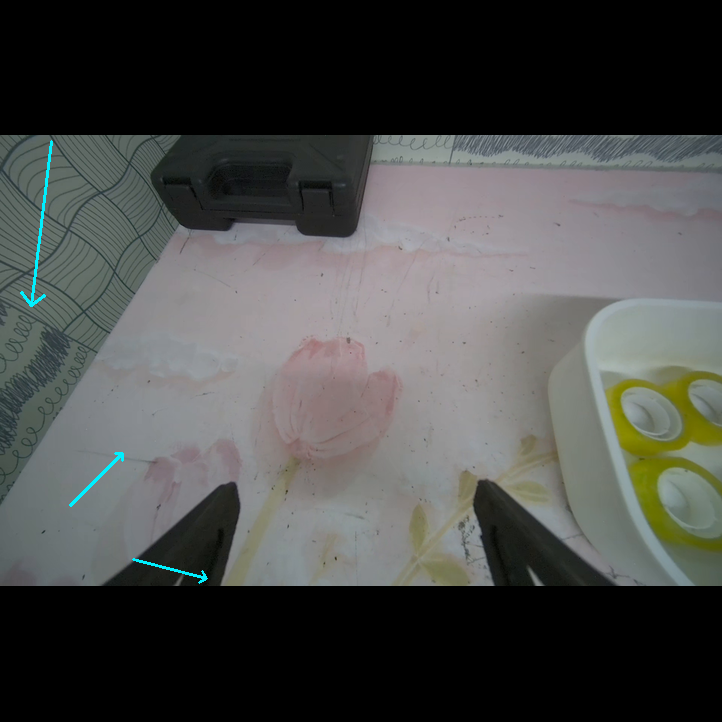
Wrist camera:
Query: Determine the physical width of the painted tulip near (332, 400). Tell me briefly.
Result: A grasp on the painted tulip near (332, 400) requires a jaw opening of about 4.1 in.
